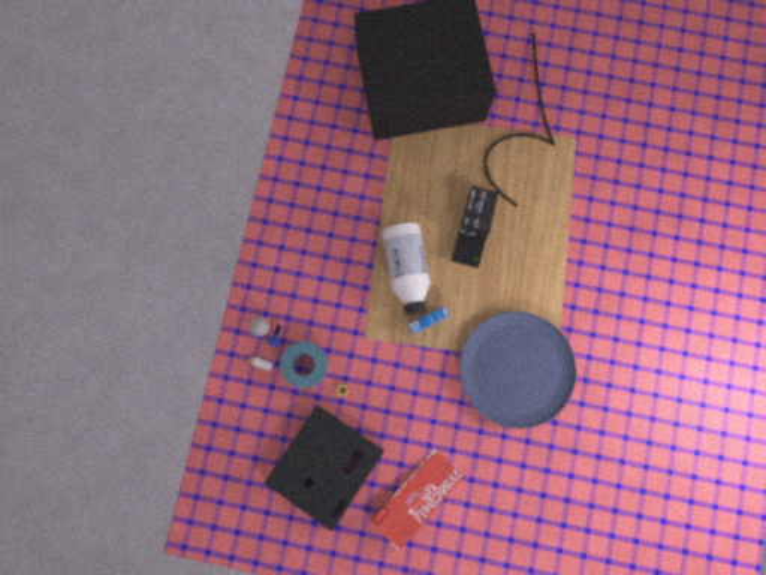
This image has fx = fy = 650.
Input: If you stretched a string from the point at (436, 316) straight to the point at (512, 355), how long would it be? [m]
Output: 0.123 meters.
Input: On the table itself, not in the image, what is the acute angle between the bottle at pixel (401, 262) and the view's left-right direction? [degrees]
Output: 80 deg.
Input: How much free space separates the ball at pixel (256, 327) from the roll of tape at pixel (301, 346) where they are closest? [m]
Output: 0.038 meters.
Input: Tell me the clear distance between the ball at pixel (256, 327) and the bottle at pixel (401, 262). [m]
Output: 0.182 meters.
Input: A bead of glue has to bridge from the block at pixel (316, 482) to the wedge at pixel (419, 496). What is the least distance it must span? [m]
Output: 0.035 meters.
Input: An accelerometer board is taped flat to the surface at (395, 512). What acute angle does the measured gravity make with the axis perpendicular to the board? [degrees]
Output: 9 deg.
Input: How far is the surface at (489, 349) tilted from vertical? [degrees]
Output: 90 deg.
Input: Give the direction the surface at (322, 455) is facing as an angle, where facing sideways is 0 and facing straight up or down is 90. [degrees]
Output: 90 deg.
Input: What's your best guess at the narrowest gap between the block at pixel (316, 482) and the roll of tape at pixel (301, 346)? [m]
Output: 0.026 meters.
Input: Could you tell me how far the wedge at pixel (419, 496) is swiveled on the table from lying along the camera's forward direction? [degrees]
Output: 44 deg.
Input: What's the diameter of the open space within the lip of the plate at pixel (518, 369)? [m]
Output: 0.161 meters.
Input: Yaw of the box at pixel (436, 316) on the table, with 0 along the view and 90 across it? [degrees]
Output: 65 deg.
